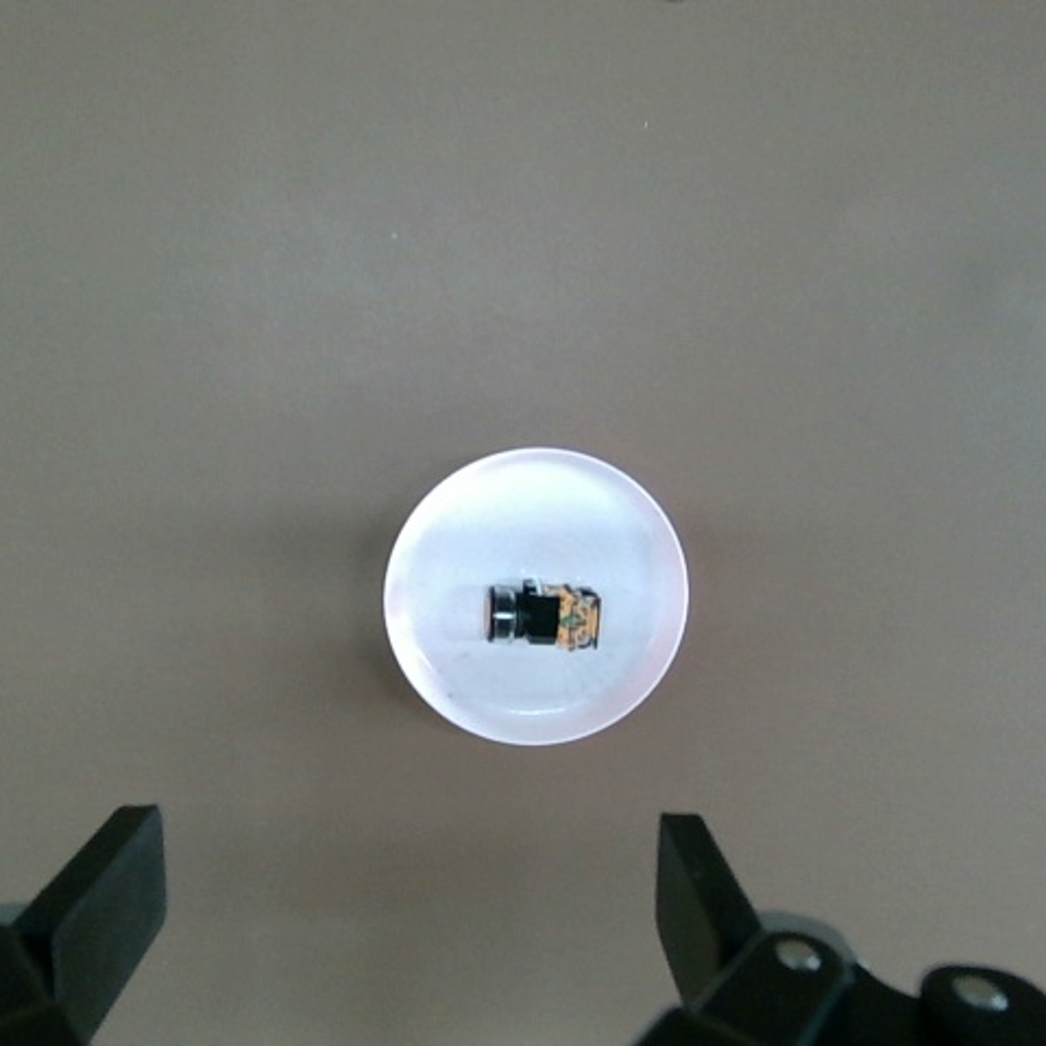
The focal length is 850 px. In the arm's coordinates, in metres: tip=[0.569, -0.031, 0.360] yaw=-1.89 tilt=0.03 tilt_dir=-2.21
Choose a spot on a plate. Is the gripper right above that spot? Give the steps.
Plate: at (539, 513)
Where the gripper would land: (433, 550)
Offset right in the picture ≈ 0.066 m
Offset up in the picture ≈ 0.023 m
Picture right, in the arm's axes = (cos(yaw), sin(yaw)) = (cos(-1.89), sin(-1.89)) = (-0.314, -0.949)
Picture up, in the arm's axes = (-sin(yaw), cos(yaw)) = (0.949, -0.314)
Move = offset right × picture right + offset up × picture up = 0.066 × (-0.314, -0.949) + 0.023 × (0.949, -0.314) = (0.001, -0.070) m
New position = tip + move = (0.569, -0.031) + (0.001, -0.070) = (0.570, -0.101) m
Length of the move = √(0.001² + (-0.070)²) = 0.070 m
Lined up (within 0.02 m)? 0.070 ≥ 0.02, so no
